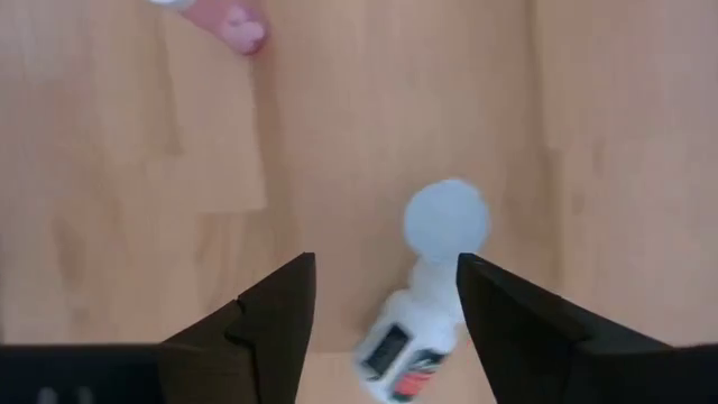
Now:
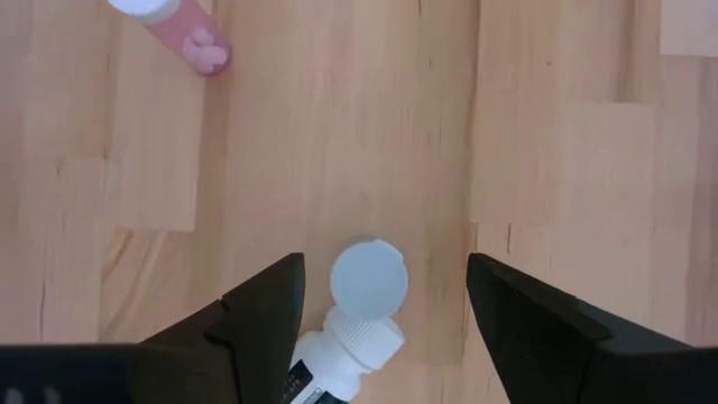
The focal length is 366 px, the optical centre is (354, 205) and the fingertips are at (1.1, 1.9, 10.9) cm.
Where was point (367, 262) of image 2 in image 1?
[441, 202]
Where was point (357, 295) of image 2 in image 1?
[437, 240]
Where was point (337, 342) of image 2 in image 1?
[428, 297]
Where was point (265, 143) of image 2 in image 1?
[317, 108]
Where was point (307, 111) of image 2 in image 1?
[353, 67]
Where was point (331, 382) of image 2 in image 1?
[429, 338]
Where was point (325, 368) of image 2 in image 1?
[422, 325]
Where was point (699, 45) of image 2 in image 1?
out of view
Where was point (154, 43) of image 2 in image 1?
[195, 29]
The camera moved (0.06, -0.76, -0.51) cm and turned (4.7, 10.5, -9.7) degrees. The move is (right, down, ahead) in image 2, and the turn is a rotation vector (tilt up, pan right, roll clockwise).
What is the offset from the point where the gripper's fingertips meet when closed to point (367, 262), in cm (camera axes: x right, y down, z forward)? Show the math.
Match in image 1: (441, 202)
Lens distortion: small
Without the rotation = (441, 202) rotated by (-4.7, -10.5, 9.7) degrees = (370, 241)
Disparity in y = 241 - 262 = -21 px
Pixels from centre = 241 - 205 = 36 px
Depth = (focal length * move down - pixels from centre * move ahead) / disparity = (366 * (-0.76) - 36 * (-0.51)) / (-21) = (-278.16 - (-18.36)) / (-21) = -259.8 / (-21) = 12.4 cm
Right of the camera = (x - centre x) * depth / focal length = (367 - 354) * 12.4 / 366 = 0.4 cm
Down from the camera = (y - centre y) * depth / focal length = (262 - 205) * 12.4 / 366 = 1.9 cm
Offset = (right, down, depth) - fingertips = (0.4, 1.9, 12.4) - (1.1, 1.9, 10.9) = (-0.7, 0.0, 1.5) cm
Would closing now pinch that exact spot? maybe
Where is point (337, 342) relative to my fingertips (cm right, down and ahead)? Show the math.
Match in image 1: (428, 297)
Lens distortion: small, but the point shifts too little to triangulate reliably
Depth by eye ~ 15.1 cm
Right of the camera = (x - centre x) * depth / focal length = (337 - 354) * 15.1 / 366 = -0.7 cm
Down from the camera = (y - centre y) * depth / focal length = (342 - 205) * 15.1 / 366 = 5.7 cm
Offset = (right, down, depth) - fingertips = (-0.7, 5.7, 15.1) - (1.1, 1.9, 10.9) = (-1.8, 3.8, 4.2) cm
Would closing now pinch that exact spot? no
